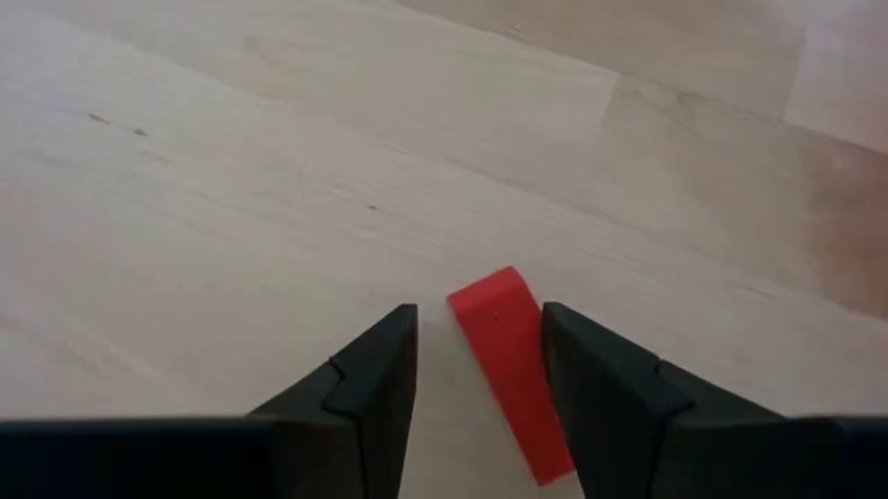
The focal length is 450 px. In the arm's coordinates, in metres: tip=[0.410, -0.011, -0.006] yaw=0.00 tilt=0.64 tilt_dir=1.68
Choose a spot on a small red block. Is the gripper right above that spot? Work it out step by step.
Small red block: at (509, 368)
Where the gripper would land: (485, 326)
Error right in the picture ~ 0.006 m
Error up in the picture ~ -0.011 m
Picture right, in the arm's axes = (cos(yaw), sin(yaw)) = (cos(0.00), sin(0.00)) = (1.000, 0.000)
Picture up, in the arm's axes = (-sin(yaw), cos(yaw)) = (0.000, 1.000)
Move = error right * picture right + error up * picture up = 0.006 * (1.000, 0.000) + (-0.011) * (0.000, 1.000) = (0.006, -0.011) m
Target = tip + move = (0.410, -0.011) + (0.006, -0.011) = (0.416, -0.022) m
Length of the move = sqrt(0.006**2 + (-0.011)**2) = 0.013 m
Lined up (within 0.02 m)? 0.013 < 0.02, so yes
